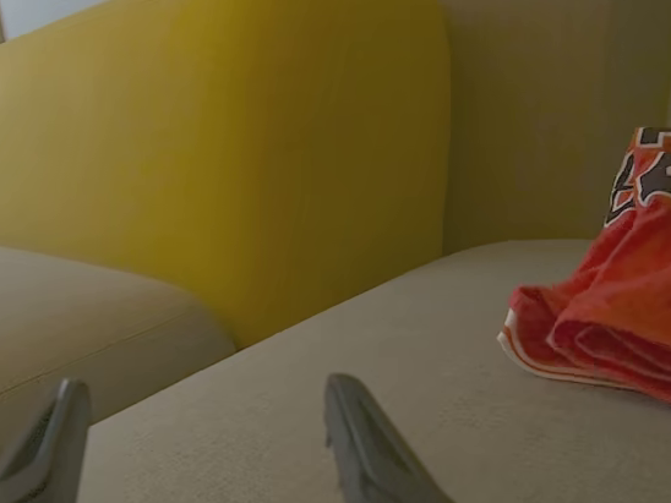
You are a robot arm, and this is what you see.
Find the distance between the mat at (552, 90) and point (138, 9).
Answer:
The camera can't see the mat from here.
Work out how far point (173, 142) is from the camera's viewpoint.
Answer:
0.622 metres.
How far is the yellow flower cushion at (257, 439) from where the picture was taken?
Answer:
This image doesn't seem to have a yellow flower cushion in it.
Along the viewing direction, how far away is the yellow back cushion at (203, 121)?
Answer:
The camera is 0.586 metres from the yellow back cushion at (203, 121).
